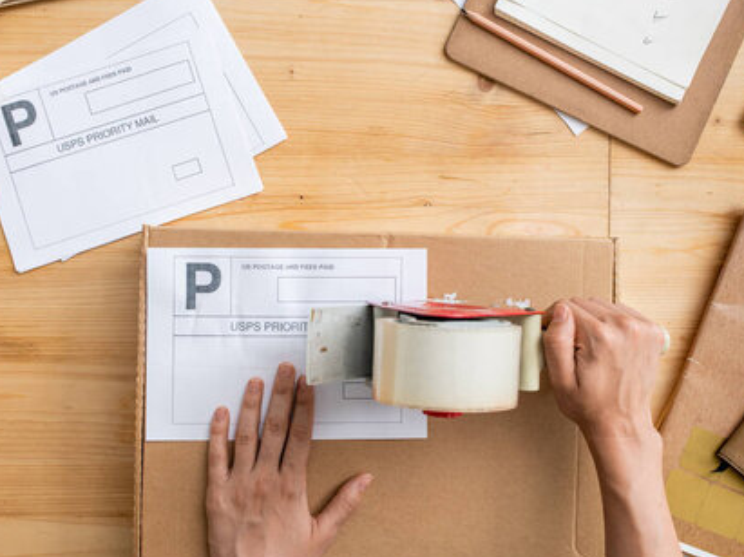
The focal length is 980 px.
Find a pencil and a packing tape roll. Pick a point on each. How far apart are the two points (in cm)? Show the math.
Pencil: pixel (554, 62), depth ≈ 85.8 cm
Packing tape roll: pixel (448, 364), depth ≈ 63.8 cm
Gap in the image plane ≈ 26.2 cm
Depth gap = 85.8 − 63.8 = 22.0 cm
Distance = √(gap in the image plane² + depth gap²) = √(26.2² + 22.0²) = 34.2 cm
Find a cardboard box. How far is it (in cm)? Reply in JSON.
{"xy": [429, 481], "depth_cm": 79.6}
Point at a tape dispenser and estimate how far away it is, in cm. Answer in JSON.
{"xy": [429, 353], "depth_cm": 63.9}
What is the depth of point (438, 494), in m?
0.796
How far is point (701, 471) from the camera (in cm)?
85.6
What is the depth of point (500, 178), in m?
0.875
